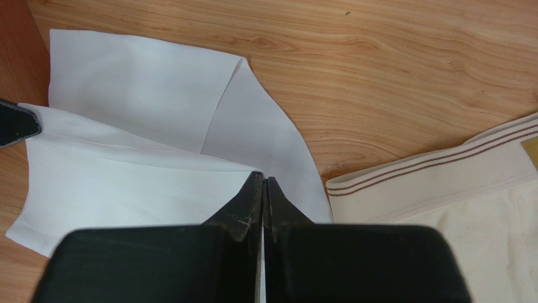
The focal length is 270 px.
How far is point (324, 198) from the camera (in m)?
0.180
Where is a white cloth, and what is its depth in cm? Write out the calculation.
Location: (165, 122)
Endpoints: (27, 145), (285, 114)
Size in the image = sqrt((285 - 27)^2 + (145 - 114)^2) = 260 px
Actual size ≈ 17.6 cm
Distance from the camera = focal length * actual size / size in the image = 270 * 17.6 / 260 = 18.3 cm
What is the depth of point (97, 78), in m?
0.180
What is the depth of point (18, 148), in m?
0.187
